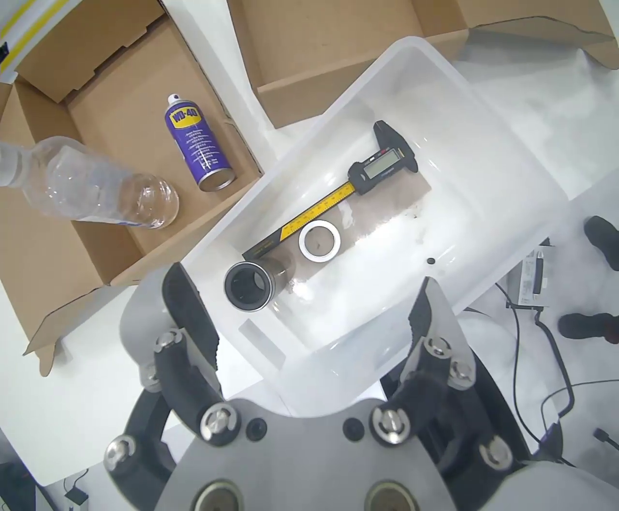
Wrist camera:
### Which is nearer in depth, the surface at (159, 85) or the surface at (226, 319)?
the surface at (226, 319)

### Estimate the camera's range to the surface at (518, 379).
616 mm

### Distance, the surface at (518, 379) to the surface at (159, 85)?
1031 mm

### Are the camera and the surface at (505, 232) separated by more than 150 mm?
yes

